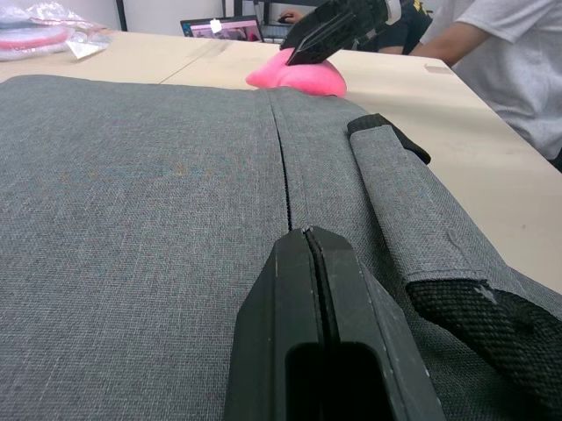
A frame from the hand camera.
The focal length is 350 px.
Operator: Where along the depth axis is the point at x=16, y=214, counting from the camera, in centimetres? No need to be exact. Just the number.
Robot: 11
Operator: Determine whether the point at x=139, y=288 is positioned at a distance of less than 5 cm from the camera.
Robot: No
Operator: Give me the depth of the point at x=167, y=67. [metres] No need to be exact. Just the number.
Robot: 0.48
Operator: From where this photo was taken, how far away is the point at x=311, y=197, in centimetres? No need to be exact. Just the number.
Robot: 12
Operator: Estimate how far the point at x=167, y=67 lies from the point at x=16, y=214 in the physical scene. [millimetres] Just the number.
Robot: 426
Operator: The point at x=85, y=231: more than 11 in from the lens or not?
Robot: No
